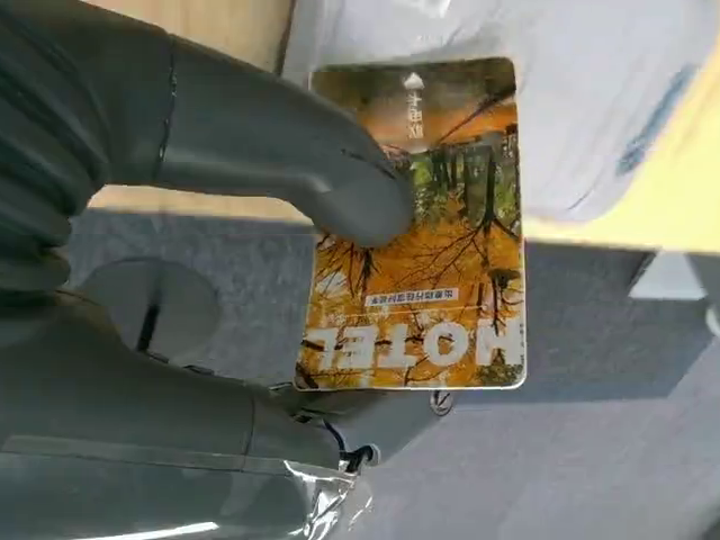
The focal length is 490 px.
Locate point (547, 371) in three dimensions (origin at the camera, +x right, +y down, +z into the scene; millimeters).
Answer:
(564, 306, 1414)

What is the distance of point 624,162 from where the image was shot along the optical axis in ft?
0.54

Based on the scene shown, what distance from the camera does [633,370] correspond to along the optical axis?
1.48 m

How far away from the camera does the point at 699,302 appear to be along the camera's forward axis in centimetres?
131.5

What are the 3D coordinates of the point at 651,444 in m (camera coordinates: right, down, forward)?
(1.123, 0.675, 1.765)

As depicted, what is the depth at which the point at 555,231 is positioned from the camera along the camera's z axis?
17.9 cm

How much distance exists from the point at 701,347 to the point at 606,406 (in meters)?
0.35

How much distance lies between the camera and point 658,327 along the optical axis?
1.36 m

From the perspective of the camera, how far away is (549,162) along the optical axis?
159 millimetres

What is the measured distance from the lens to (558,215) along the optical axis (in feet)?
0.57

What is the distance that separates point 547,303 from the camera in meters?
1.23

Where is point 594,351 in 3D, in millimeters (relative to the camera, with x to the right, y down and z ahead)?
(698, 243, 1386)

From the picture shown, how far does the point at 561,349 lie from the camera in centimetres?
135.7
